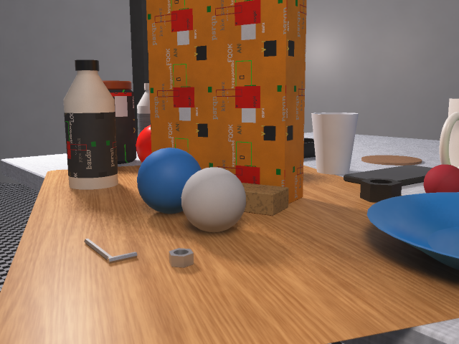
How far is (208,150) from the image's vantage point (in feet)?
1.762

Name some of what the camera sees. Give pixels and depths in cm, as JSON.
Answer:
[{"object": "coaster", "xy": [391, 160], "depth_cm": 80.3}, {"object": "hex key", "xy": [107, 256], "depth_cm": 33.4}]

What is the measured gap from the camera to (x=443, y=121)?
2.861m

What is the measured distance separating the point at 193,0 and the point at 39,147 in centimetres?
374.6

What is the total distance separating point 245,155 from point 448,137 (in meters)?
0.233

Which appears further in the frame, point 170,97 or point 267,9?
point 170,97

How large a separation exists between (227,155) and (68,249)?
0.220 m

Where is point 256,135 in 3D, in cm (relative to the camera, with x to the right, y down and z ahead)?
(2.9, -3.9, 49.9)

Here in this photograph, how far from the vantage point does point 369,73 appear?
2.957 m

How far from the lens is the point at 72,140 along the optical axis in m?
0.583

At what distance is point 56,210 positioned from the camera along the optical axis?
485 millimetres

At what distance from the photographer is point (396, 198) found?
1.381ft

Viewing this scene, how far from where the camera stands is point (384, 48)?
114.33 inches

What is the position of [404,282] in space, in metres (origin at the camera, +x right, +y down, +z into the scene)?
(0.112, 0.070, 0.294)

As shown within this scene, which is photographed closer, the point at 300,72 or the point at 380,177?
the point at 300,72

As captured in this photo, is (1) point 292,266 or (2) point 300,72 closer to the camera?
(1) point 292,266

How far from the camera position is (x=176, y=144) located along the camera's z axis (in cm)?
56.2

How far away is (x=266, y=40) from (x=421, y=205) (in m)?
0.223
